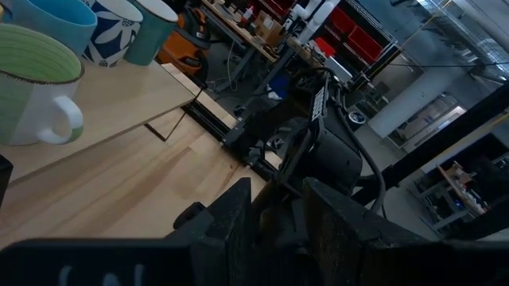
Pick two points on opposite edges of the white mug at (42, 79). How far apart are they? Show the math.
True span ≈ 11.1 cm
Endpoints: (42, 34), (42, 141)
Span in the image = 141 - 34 = 107 px
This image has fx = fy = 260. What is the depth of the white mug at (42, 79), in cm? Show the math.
Distance from the camera = focal length × true span / span in the image = 260 × 11.1 / 107 = 27.0 cm
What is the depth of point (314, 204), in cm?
9.0
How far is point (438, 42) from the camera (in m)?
4.686
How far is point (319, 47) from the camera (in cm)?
305.1
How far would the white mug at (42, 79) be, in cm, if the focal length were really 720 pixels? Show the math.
Distance from the camera = focal length × true span / span in the image = 720 × 11.1 / 107 = 74.7 cm
